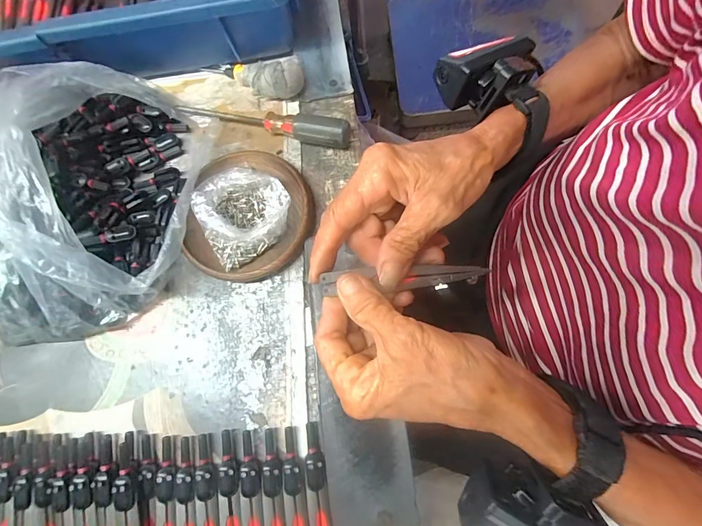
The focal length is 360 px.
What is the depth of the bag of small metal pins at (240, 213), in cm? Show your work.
Edge pixels: (204, 237), (285, 188)
Real size across the line of sight ≈ 7.9 cm
Size in pixels = √((285 − 204)² + (237 − 188)²) = 95 px
Distance from the camera = focal length × real size / size in pixels = 360 × 7.9 / 95 = 29.9 cm
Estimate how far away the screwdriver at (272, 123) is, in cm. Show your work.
Edge pixels: (176, 109), (350, 134)
Real size across the line of sight ≈ 16.2 cm
Size in pixels = √((350 − 176)² + (134 − 109)²) = 176 px
Distance from the camera = focal length × real size / size in pixels = 360 × 16.2 / 176 = 33.1 cm
